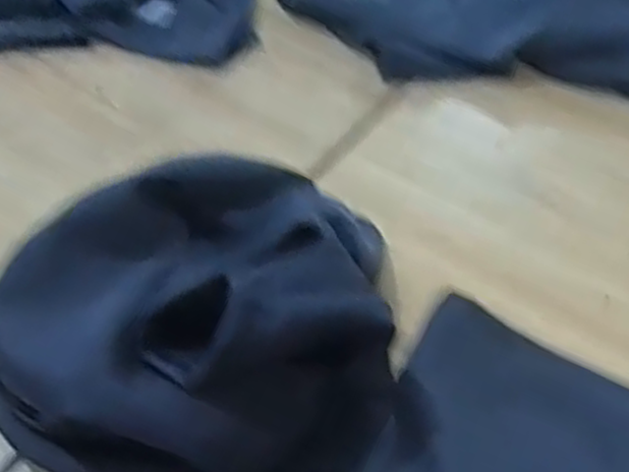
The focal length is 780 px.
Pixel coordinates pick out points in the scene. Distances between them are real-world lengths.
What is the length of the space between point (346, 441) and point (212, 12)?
44.2 centimetres

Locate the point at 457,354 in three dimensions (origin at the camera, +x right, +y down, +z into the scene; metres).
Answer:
(0.092, 0.076, 0.489)

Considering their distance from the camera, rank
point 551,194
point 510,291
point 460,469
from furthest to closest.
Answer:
point 551,194
point 510,291
point 460,469

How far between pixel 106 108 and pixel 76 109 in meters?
0.025

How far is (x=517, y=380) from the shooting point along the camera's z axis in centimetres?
48.2

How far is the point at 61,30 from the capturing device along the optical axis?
27.76 inches

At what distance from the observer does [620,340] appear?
0.515m

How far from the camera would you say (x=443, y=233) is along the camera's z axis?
57.2 centimetres

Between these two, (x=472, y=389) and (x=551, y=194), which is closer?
(x=472, y=389)

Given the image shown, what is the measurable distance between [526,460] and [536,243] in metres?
0.185

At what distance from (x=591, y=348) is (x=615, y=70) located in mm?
281

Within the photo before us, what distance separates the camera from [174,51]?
0.686 m

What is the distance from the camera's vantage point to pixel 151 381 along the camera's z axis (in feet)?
1.283

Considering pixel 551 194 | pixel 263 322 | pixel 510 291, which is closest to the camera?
pixel 263 322

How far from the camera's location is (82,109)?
660 millimetres

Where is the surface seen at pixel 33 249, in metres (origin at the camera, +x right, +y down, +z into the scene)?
(-0.153, 0.008, 0.445)

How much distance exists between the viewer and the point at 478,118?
0.656 m

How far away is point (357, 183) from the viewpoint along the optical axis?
0.607m

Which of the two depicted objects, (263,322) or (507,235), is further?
(507,235)

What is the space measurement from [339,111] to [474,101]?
0.390 ft

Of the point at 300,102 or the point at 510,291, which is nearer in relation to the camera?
the point at 510,291

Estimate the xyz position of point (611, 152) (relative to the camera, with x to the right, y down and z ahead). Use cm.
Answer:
(24.8, -7.0, 62.8)

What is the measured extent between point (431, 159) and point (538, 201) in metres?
0.094
